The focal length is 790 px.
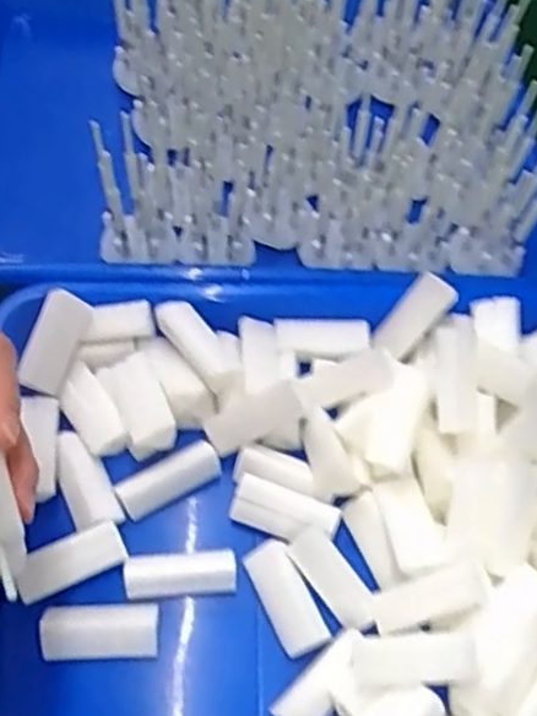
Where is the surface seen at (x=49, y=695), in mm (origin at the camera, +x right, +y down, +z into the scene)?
(-86, 133, 296)

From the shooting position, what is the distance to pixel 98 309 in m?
0.373

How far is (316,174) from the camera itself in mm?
444

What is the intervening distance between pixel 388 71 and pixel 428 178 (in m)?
0.079

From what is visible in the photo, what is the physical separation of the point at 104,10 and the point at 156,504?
1.081 ft

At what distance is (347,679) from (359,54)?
1.263 feet

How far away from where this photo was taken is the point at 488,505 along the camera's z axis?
31.4 cm

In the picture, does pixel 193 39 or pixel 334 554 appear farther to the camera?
pixel 193 39

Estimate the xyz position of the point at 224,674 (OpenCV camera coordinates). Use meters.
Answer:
(-0.018, 0.129, 0.309)

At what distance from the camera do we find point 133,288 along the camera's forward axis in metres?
0.382

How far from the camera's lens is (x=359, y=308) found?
1.263 ft

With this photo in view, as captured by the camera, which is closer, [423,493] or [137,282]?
[423,493]

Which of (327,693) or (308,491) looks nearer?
(327,693)

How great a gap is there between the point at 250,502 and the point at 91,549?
70mm

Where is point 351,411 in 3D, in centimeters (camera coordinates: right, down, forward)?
(3.7, 2.4, 34.7)

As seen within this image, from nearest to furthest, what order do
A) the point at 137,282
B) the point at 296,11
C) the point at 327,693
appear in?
the point at 327,693 → the point at 137,282 → the point at 296,11

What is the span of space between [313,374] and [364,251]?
0.088 meters

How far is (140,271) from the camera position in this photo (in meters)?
0.392

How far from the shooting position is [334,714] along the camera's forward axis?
0.972 feet

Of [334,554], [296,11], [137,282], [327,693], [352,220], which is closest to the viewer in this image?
[327,693]

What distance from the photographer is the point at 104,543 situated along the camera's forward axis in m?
0.319

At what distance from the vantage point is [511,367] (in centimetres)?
34.3

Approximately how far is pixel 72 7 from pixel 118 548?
35.7 centimetres
